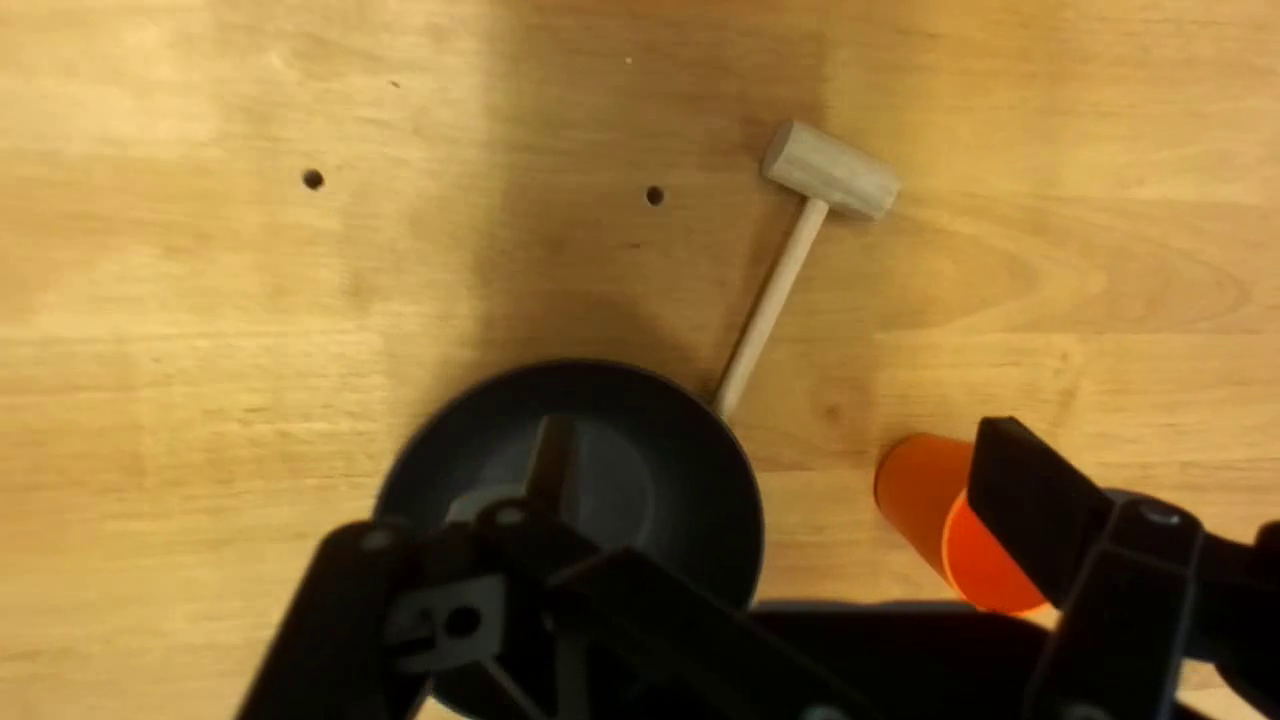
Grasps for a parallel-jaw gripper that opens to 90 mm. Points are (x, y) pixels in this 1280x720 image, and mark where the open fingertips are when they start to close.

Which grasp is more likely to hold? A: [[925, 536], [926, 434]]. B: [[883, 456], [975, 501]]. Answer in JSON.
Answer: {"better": "B", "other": "finger_hits_object"}

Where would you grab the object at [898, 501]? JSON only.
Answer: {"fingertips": [[870, 504], [968, 496]]}

